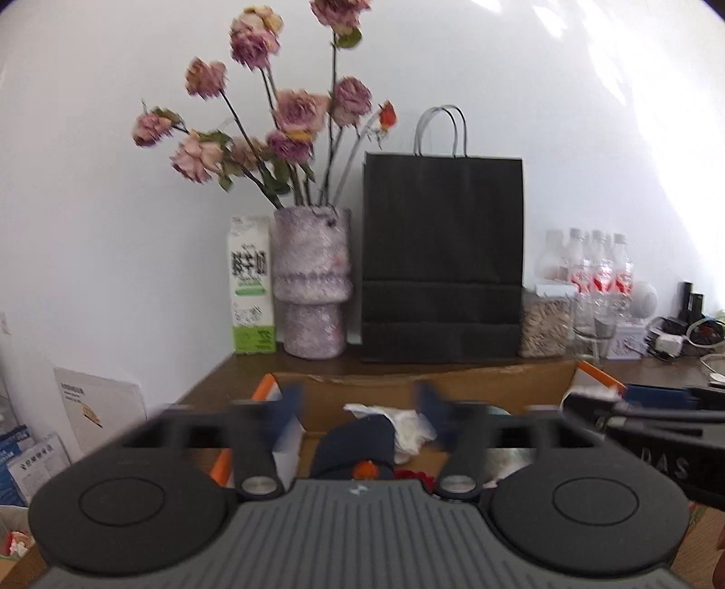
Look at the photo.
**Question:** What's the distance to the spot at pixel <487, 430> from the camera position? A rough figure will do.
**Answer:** Looks like 8 centimetres.

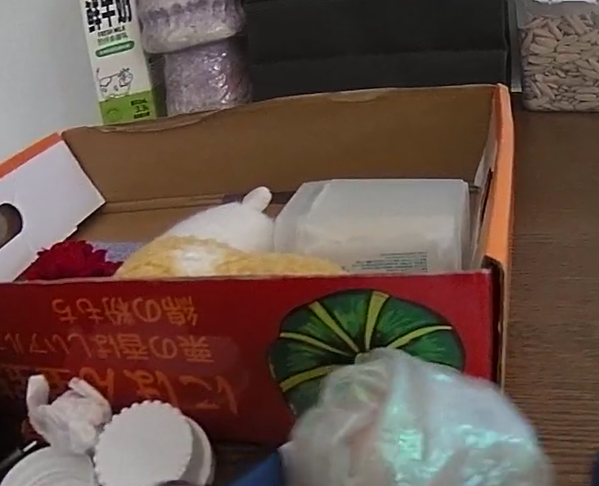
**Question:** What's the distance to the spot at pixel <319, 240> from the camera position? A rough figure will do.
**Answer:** Looks like 27 centimetres.

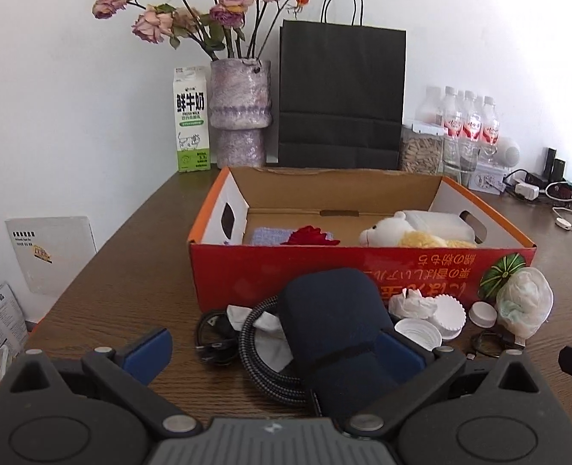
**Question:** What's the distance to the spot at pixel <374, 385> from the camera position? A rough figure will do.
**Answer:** Looks like 16 centimetres.

